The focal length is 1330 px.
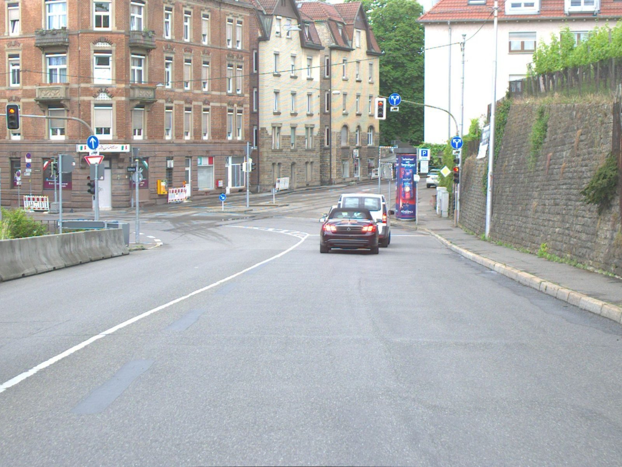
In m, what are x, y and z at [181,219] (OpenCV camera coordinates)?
(-6.72, -0.72, 68.91)

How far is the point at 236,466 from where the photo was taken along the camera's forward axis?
7.77 m

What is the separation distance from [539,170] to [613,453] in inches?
1308

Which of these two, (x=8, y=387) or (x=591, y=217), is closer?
(x=8, y=387)

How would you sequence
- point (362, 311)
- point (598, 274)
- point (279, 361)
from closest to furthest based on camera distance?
point (279, 361)
point (362, 311)
point (598, 274)

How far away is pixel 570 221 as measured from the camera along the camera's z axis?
32.7 m

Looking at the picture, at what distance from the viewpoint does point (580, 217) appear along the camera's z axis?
30.9 metres

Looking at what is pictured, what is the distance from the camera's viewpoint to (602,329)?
16926 millimetres

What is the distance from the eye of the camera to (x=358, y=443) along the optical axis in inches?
341

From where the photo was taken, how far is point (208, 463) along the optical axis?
7900mm

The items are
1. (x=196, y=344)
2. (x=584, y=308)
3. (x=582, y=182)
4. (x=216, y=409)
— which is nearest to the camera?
(x=216, y=409)

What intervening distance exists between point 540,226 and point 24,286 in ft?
59.7

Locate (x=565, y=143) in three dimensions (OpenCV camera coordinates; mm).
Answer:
(6880, -2402, 36088)

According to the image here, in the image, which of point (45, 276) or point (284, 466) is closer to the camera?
point (284, 466)

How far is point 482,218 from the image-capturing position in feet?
194

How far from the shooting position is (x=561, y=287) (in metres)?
23.0

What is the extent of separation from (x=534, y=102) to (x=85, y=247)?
19.6m

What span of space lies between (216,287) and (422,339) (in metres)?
8.17

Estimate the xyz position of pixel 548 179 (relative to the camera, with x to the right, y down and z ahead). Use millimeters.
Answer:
(6798, -1547, 38263)

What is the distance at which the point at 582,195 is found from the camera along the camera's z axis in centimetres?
3115

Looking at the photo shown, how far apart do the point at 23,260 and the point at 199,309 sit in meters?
10.6

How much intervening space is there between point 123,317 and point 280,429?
819cm

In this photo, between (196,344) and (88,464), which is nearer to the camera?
(88,464)
